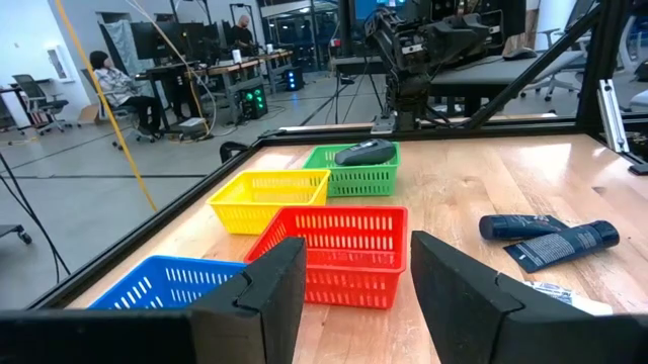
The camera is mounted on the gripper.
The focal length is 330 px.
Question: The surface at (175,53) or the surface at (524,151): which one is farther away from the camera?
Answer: the surface at (175,53)

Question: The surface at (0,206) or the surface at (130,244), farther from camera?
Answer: the surface at (0,206)

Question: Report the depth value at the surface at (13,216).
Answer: 7.5 ft

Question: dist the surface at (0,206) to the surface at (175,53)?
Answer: 6.2 ft

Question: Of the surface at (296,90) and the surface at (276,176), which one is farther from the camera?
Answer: the surface at (296,90)

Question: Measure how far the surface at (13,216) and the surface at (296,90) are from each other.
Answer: 10.3 ft

